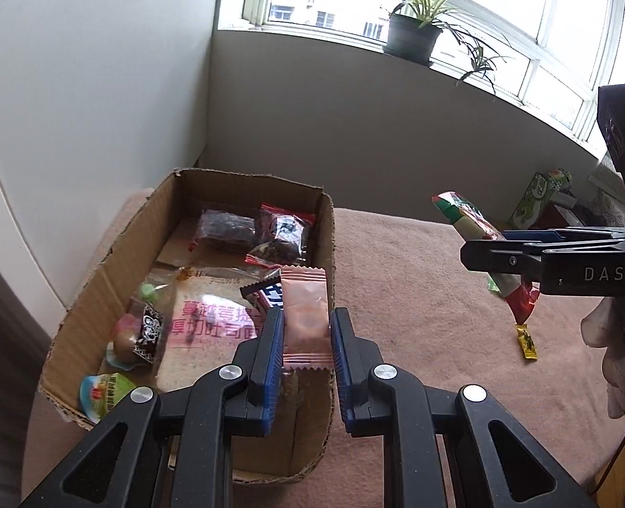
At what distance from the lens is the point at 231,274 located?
224 mm

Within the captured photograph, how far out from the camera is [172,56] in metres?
0.367

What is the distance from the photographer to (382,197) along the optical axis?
0.890 metres

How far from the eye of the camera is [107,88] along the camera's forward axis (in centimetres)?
22.4

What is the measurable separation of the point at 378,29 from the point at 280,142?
3.245 ft

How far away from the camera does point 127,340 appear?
0.176m

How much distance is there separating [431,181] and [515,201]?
0.417m

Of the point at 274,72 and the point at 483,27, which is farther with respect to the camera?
the point at 483,27

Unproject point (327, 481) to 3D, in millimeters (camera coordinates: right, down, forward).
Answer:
(11, 157, 157)

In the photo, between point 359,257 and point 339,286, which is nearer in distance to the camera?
point 339,286

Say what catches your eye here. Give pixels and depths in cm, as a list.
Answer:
- open cardboard box (117, 253): 19.7 cm
- small yellow sachet (527, 342): 26.3 cm
- pouch (471, 221): 16.4 cm
- pink cloth (409, 281): 31.2 cm
- bread packet (213, 319): 19.1 cm
- potted plant (411, 37): 56.3 cm

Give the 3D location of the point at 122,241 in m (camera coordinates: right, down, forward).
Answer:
(-0.153, -0.009, 0.202)

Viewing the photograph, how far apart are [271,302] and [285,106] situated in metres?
0.638

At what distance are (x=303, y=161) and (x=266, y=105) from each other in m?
0.193

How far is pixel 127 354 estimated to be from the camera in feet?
0.564

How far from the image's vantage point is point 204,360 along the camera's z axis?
172 millimetres

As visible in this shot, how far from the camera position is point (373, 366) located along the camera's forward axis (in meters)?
0.088

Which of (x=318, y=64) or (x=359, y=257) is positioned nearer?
(x=359, y=257)
